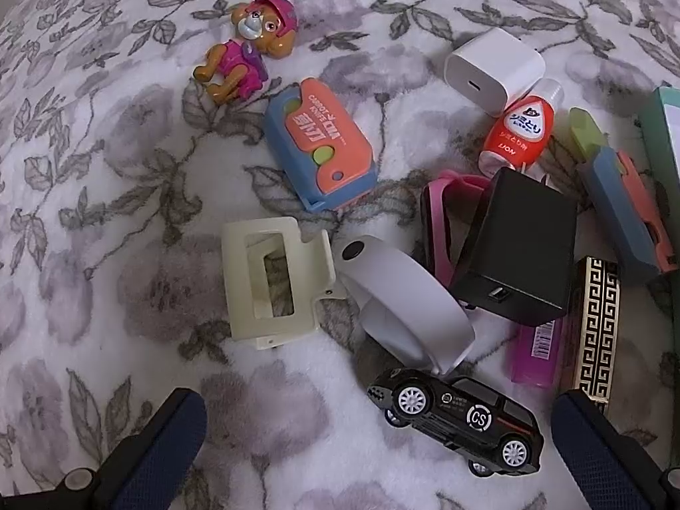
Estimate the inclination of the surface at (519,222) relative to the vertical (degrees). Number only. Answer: 79
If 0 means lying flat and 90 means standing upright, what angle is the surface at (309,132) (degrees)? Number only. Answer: 7
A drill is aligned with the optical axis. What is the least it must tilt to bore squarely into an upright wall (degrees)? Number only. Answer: 70
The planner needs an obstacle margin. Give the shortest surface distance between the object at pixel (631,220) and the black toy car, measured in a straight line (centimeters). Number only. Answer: 7
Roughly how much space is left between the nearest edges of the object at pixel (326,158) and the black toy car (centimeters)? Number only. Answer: 8
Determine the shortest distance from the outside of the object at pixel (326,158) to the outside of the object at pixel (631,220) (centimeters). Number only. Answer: 10
